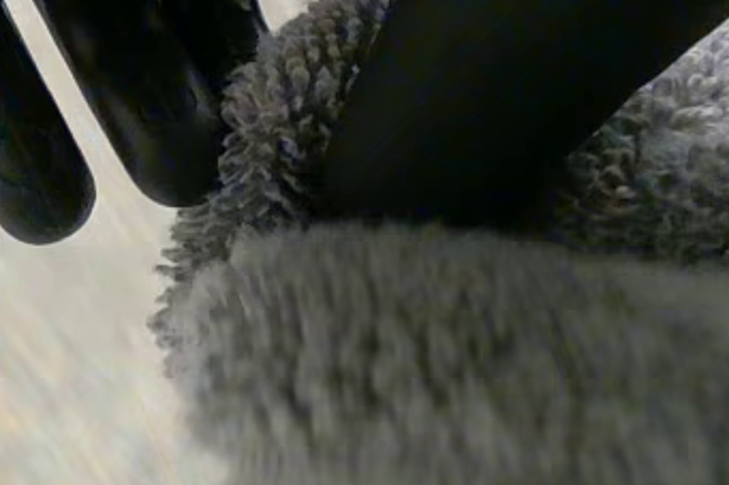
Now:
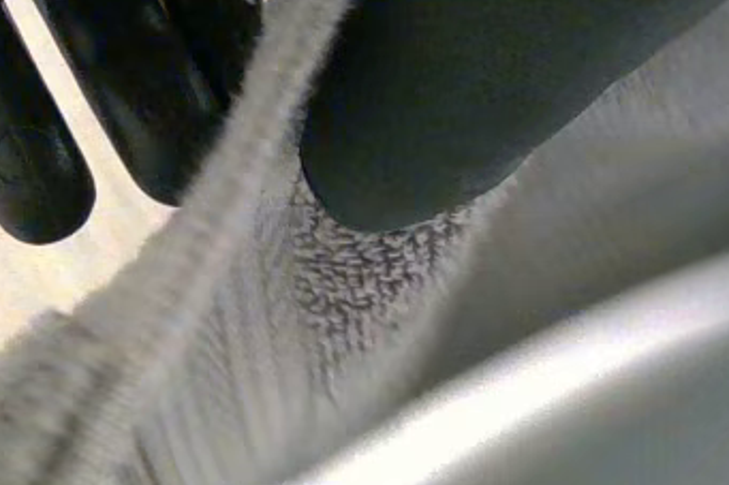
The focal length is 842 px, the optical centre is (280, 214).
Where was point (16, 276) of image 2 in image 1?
out of view
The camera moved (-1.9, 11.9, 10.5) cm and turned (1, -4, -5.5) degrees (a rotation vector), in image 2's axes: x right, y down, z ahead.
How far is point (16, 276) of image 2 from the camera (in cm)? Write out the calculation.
Match in image 1: out of view, so can't triangulate
Estimated depth ≈ 55.2 cm
